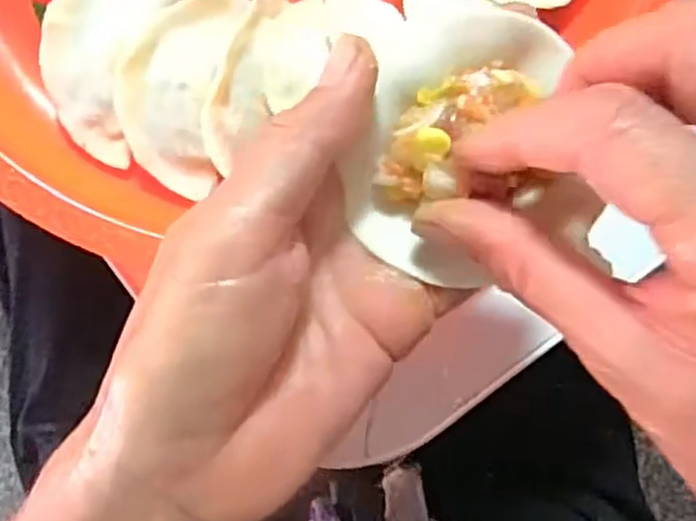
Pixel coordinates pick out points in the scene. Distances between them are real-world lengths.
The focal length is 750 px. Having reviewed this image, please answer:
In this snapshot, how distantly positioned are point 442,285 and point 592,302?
4.3 centimetres

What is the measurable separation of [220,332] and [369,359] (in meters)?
0.045

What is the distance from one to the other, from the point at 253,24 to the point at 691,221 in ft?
0.580

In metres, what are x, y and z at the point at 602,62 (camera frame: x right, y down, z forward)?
(0.057, -0.044, 0.162)

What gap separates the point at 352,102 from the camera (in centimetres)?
18.5

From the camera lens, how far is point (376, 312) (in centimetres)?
20.2

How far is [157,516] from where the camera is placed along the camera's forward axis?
18.7 centimetres

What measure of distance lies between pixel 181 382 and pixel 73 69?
14.5 cm

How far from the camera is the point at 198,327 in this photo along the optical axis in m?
0.173

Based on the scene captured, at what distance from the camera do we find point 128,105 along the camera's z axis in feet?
0.863

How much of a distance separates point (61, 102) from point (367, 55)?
135mm

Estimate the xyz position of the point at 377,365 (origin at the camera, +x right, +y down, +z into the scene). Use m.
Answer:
(0.008, 0.028, 0.203)

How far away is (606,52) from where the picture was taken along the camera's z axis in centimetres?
16.2

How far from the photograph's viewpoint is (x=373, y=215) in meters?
0.210

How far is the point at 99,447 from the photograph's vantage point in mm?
182

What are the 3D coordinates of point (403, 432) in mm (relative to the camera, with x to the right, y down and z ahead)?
(22, 67, 292)

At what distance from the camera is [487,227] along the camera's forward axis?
0.181 metres
